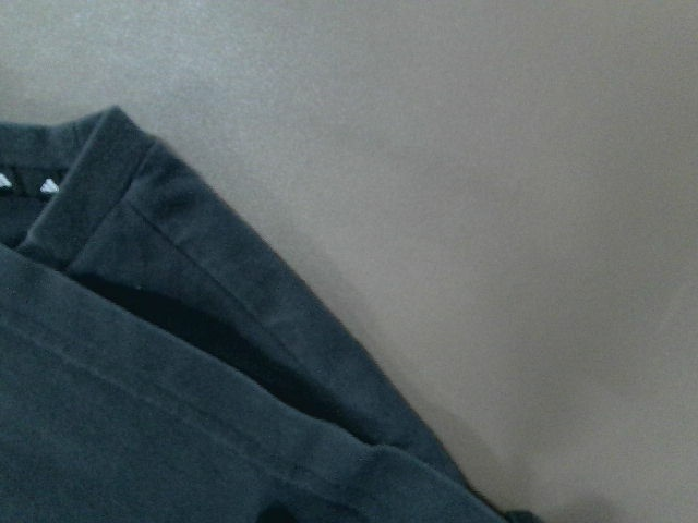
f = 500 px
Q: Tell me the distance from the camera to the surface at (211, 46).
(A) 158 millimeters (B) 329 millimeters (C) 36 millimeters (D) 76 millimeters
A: (A)
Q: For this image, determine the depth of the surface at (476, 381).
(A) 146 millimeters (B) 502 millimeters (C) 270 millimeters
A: (A)
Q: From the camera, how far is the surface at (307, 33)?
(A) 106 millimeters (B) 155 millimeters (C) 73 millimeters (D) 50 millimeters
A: (B)
